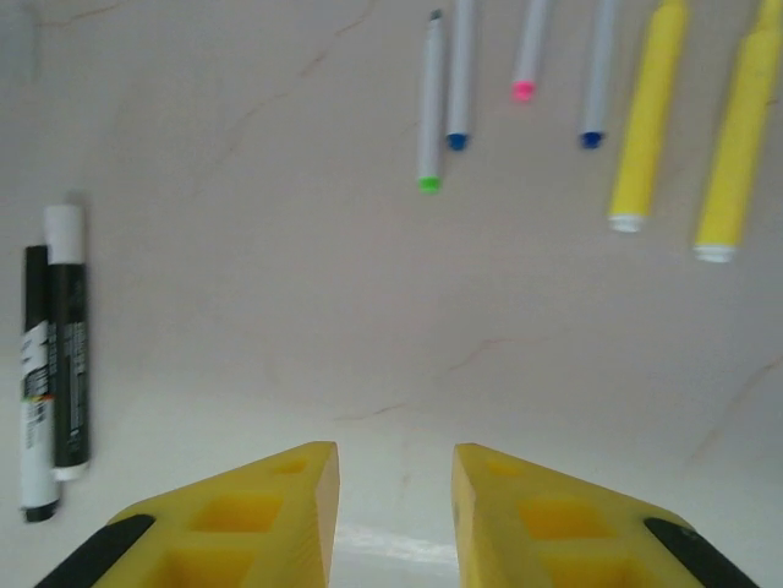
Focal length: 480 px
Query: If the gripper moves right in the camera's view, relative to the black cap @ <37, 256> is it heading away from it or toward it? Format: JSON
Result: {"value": "away from it"}
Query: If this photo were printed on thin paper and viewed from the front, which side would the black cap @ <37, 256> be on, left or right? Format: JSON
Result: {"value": "left"}
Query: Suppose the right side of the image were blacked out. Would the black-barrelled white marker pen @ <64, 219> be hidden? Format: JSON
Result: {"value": "no"}
